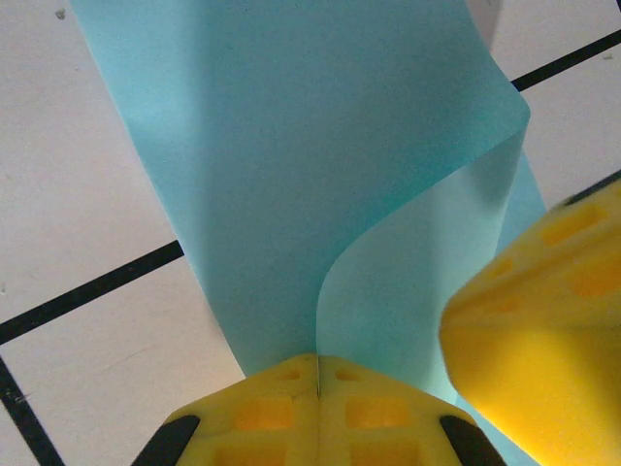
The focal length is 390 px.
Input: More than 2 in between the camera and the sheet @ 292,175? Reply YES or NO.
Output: YES
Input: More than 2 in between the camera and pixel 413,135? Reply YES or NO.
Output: YES
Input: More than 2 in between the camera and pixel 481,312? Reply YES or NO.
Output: YES
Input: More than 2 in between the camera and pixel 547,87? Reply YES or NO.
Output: YES
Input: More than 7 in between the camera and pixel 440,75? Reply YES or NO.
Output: NO
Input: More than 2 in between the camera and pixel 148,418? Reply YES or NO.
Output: YES
